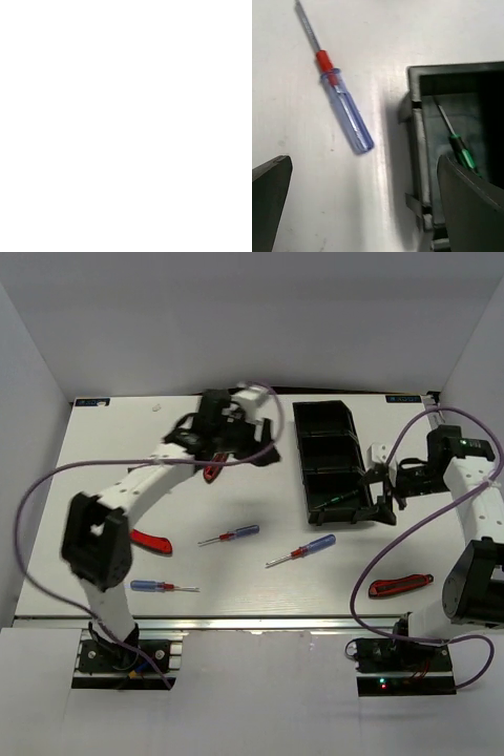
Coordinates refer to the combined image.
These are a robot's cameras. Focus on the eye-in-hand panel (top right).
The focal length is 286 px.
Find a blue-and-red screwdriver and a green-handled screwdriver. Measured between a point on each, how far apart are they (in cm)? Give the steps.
Blue-and-red screwdriver: at (337, 93), depth ~ 30.5 cm
Green-handled screwdriver: at (460, 148), depth ~ 31.7 cm
Difference in the image plane ~ 14.8 cm
Depth difference = 31.7 - 30.5 = 1.2 cm
Distance = sqrt(difference in the image plane**2 + depth difference**2) = sqrt(14.8**2 + 1.2**2) = 14.8 cm
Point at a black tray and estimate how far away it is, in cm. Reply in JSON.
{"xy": [413, 109], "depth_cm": 24.4}
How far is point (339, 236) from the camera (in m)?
0.302
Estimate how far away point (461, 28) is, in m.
0.341
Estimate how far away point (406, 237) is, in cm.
30.8
